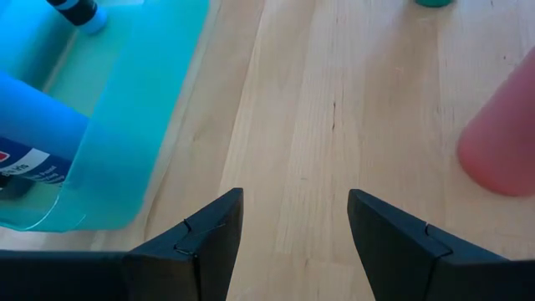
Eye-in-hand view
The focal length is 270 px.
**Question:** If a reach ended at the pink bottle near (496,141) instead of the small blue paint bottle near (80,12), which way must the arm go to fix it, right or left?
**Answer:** left

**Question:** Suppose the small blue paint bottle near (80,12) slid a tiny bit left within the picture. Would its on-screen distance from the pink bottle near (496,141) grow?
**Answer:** yes

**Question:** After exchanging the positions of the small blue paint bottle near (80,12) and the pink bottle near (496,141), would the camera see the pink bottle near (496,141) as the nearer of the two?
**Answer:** no

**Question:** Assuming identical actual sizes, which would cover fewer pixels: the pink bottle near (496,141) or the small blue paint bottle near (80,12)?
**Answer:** the small blue paint bottle

